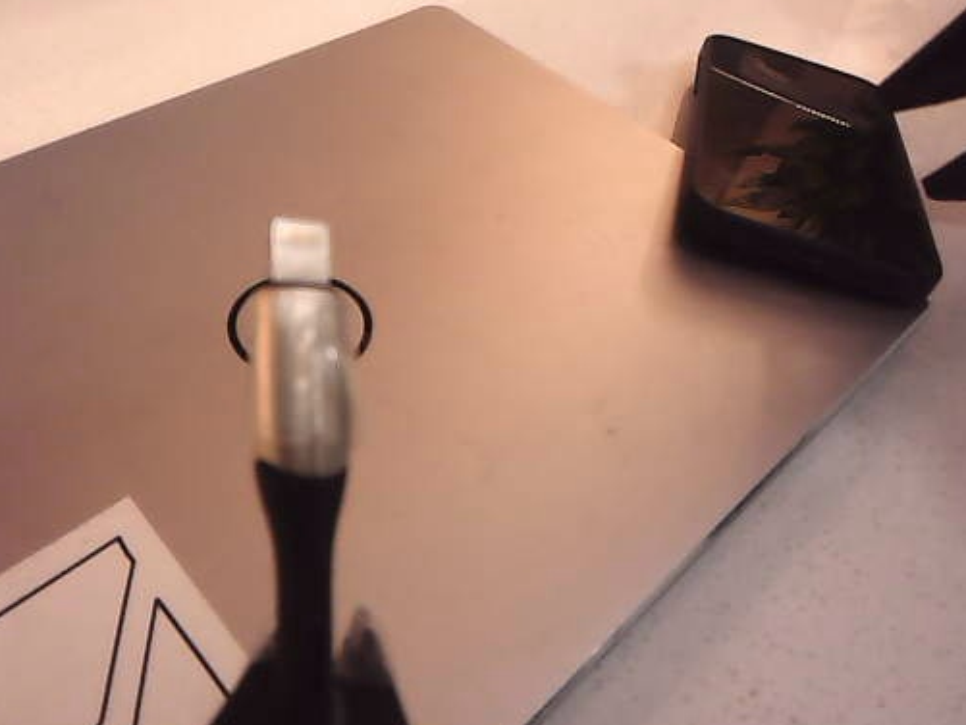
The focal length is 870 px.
[request] up or down in the picture so the gripper points at the white sticker at column 8, row 660
[reply] Down.
[request] How much lateral travel brings the tool tip in line with the white sticker at column 8, row 660?
[reply] Left 7.1 centimeters.
[request] Quick check: fingertips to the white sticker at column 8, row 660, along the approach axis, how far?
[reply] 5.3 centimeters.
